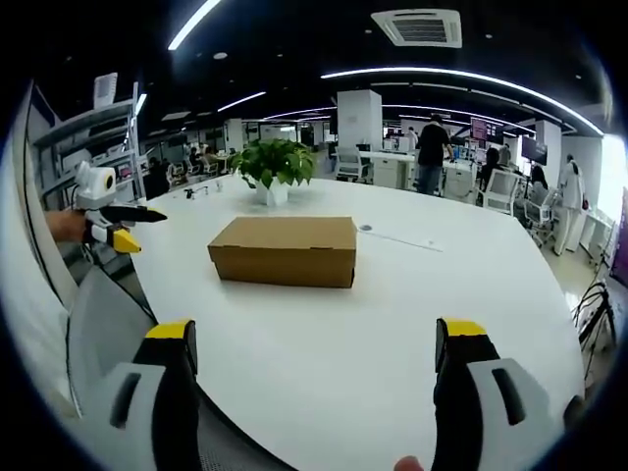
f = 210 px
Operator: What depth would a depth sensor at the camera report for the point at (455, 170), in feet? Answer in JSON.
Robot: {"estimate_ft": 7.8}
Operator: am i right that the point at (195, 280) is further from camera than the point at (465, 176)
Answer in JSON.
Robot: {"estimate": false}
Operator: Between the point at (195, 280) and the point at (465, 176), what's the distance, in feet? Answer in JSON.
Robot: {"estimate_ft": 10.6}
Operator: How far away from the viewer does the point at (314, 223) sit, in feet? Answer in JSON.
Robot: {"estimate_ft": 1.5}
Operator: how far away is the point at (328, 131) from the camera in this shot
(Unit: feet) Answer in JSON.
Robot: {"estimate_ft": 18.2}
